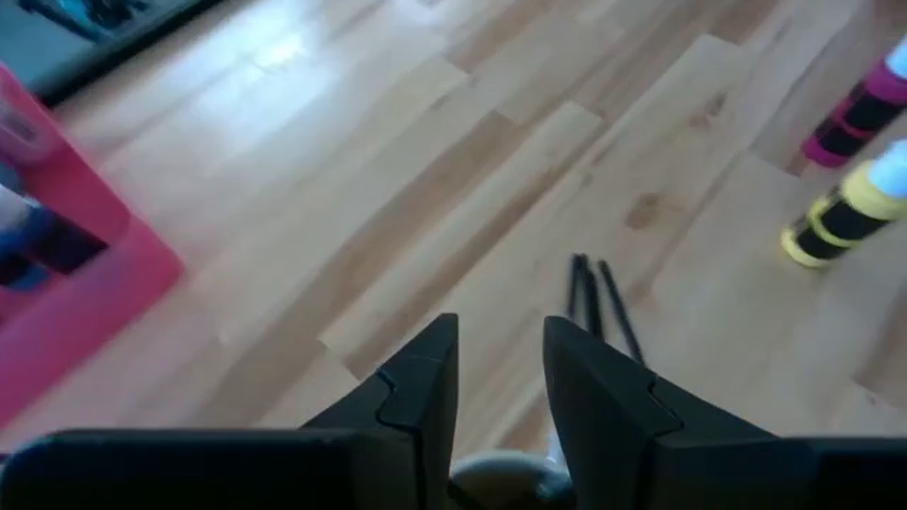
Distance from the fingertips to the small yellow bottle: 259 mm.
